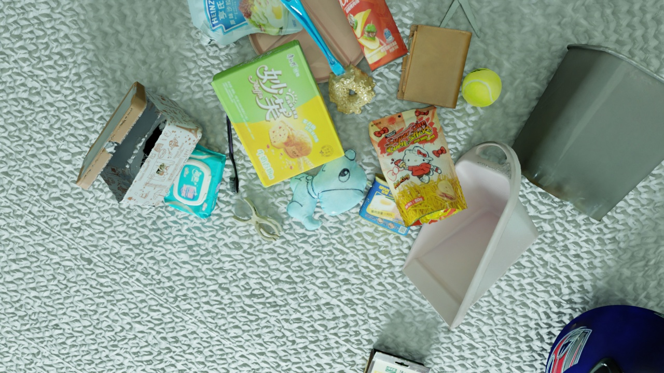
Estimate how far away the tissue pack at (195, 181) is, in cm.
88.9
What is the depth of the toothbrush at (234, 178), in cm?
89.1
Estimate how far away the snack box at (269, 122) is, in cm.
82.0
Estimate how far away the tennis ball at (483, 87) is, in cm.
81.7
